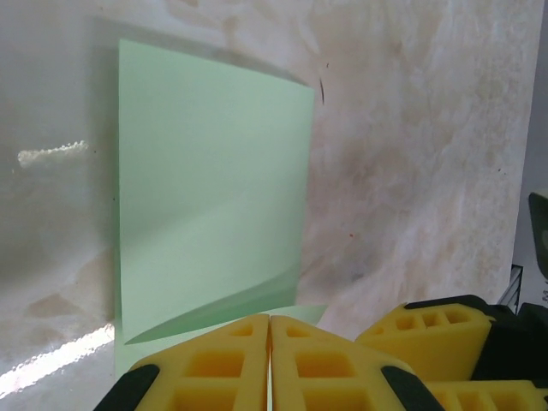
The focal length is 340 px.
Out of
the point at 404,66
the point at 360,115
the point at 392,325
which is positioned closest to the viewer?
the point at 392,325

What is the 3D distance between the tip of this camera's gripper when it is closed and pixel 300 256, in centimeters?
9.3

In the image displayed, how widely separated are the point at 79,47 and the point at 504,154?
1.571ft

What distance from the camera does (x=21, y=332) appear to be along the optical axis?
0.334 ft

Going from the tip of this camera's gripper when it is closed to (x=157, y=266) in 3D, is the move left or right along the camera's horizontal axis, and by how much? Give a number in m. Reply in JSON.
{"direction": "left", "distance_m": 0.043}

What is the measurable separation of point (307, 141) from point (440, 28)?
171 mm

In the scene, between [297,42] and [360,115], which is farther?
[360,115]

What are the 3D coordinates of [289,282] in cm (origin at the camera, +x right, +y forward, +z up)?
(1.2, 18.2, -4.0)

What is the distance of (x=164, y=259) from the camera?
130 millimetres

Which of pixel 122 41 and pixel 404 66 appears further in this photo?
pixel 404 66

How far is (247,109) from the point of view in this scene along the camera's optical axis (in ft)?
0.475

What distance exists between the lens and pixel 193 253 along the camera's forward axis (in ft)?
0.455

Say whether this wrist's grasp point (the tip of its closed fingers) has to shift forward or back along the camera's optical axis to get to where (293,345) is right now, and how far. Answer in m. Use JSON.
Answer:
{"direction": "back", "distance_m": 0.022}

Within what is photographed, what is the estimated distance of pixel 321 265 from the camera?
0.653 feet

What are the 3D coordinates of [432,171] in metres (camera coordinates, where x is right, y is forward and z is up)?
(0.139, 0.283, 0.031)

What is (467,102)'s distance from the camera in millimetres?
312

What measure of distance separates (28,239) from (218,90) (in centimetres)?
8.4

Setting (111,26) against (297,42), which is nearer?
(111,26)

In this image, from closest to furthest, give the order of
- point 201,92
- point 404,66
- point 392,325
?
point 201,92, point 392,325, point 404,66

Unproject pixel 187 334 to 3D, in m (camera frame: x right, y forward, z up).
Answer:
(-0.035, 0.143, -0.054)

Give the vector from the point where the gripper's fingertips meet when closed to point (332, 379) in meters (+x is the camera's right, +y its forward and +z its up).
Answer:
(0.011, -0.034, 0.004)

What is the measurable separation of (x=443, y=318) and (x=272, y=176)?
3.86 inches

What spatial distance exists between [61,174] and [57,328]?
50mm

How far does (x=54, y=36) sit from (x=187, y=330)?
0.376ft

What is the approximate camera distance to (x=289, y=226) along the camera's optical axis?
0.175 meters

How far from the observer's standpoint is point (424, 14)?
0.234 metres

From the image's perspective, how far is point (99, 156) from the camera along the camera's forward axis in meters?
0.109
